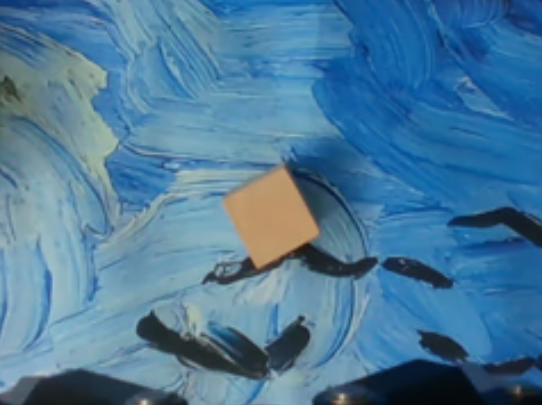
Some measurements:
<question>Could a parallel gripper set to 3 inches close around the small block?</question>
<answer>yes</answer>
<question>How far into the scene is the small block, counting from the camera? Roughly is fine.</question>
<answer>roughly 15 inches</answer>
